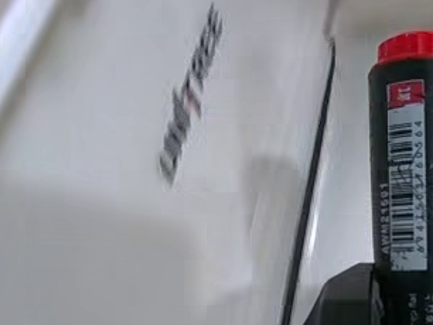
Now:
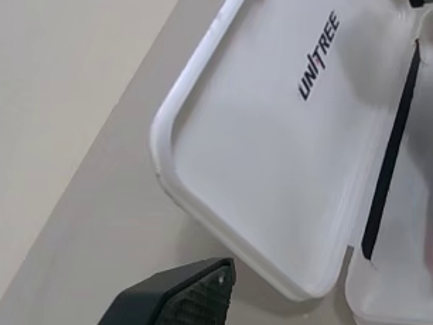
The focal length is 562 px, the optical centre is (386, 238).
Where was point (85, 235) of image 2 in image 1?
out of view
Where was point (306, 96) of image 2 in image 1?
[171, 167]
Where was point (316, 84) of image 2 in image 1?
[188, 141]
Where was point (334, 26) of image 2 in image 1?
[215, 31]
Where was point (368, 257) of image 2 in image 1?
out of view
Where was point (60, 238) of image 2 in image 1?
out of view
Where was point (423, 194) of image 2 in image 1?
hidden
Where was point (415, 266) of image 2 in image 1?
out of view
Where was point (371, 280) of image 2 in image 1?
out of view
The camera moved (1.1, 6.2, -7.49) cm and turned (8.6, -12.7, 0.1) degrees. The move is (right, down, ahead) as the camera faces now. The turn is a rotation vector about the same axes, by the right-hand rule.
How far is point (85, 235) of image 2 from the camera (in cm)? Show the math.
Same point in image 1: out of view, so can't triangulate
Depth by eye ≈ 30.5 cm
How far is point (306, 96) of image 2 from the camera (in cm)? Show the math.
Same point in image 1: (171, 167)
Lens distortion: small
With the camera's turn undone = (171, 167) rotated by (-8.6, 12.7, -0.1) degrees = (306, 254)
Shift in y = 254 − 96 = 158 px
Pixels from centre = 254 − 238 = 16 px
Depth = (focal length × move down − pixels from centre × move ahead) ÷ shift = (562 × 6.2 − 16 × (-7.49)) ÷ 158 = (3484.4 − (-119.84)) ÷ 158 = 3604.24 ÷ 158 = 22.8 cm
